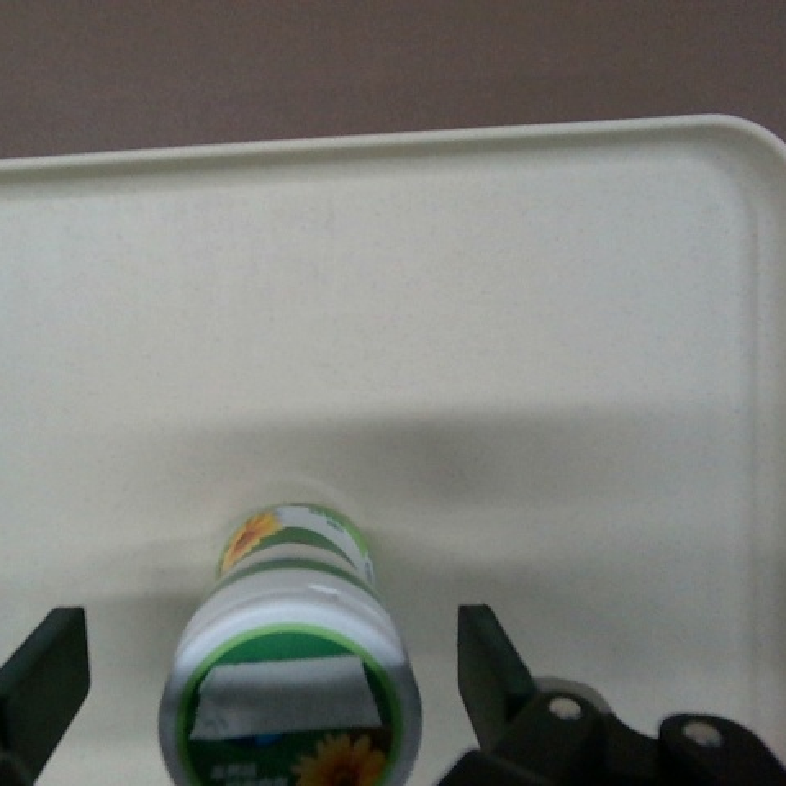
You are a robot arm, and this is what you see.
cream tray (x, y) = x=275, y=295
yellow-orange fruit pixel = not in this picture
